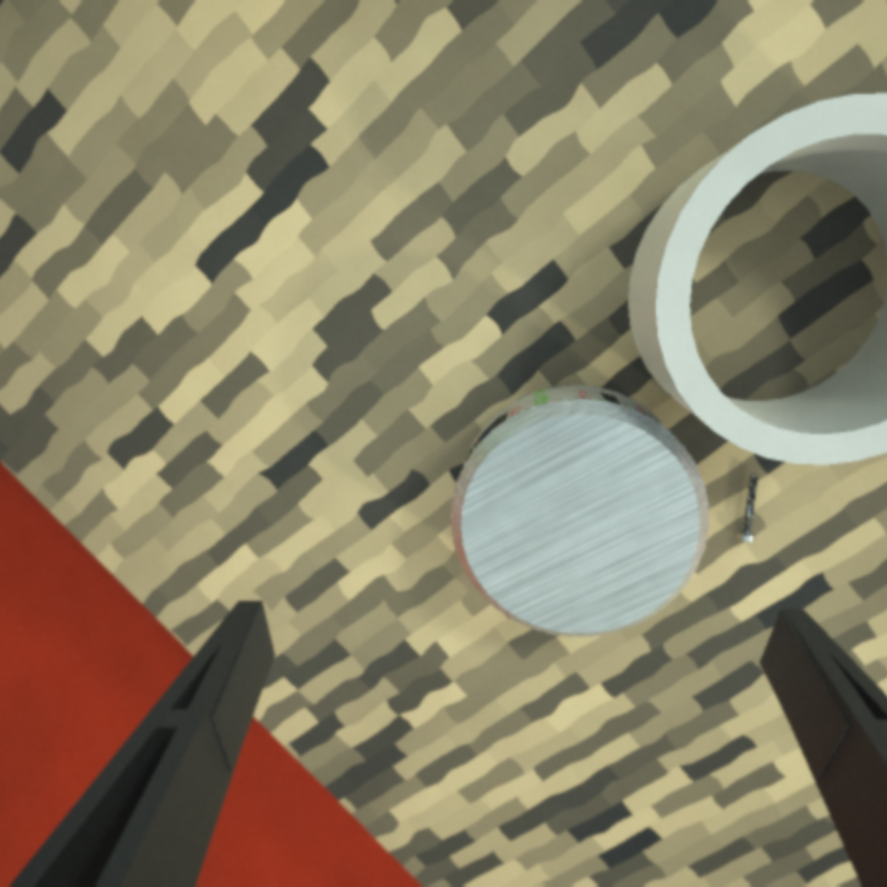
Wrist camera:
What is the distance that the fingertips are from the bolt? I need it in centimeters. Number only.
13.7

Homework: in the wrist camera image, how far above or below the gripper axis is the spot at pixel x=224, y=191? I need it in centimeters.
up by 6.1

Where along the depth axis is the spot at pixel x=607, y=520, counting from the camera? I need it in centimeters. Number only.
18.9

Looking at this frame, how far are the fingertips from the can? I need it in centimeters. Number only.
7.9

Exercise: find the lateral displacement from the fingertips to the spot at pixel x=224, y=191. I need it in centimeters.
left by 9.8

